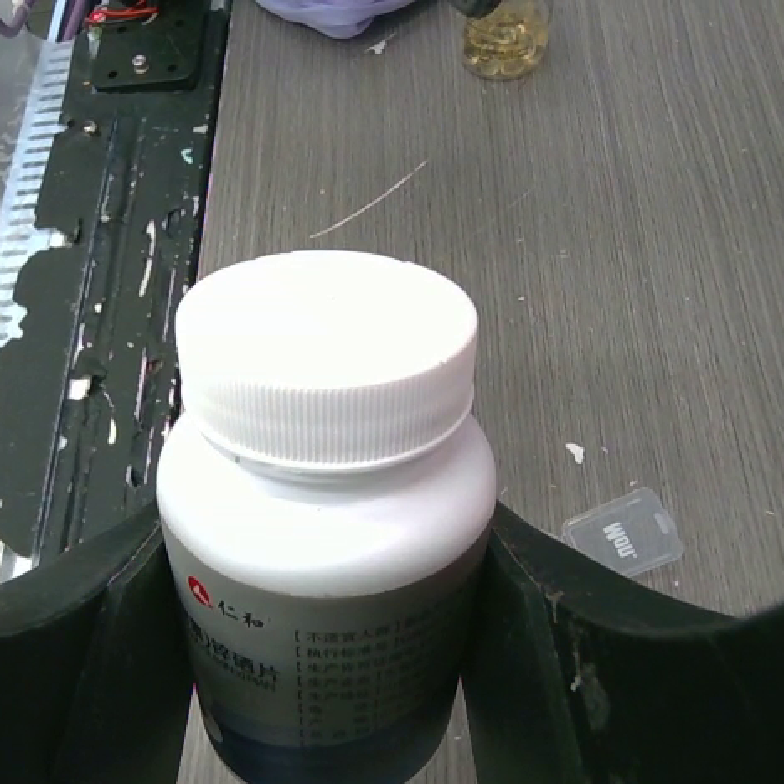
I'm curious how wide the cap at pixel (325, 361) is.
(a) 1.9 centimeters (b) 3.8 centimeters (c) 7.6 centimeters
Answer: (b)
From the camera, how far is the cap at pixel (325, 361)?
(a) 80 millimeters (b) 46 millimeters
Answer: (a)
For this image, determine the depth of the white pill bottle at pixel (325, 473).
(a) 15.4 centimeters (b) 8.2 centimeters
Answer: (b)
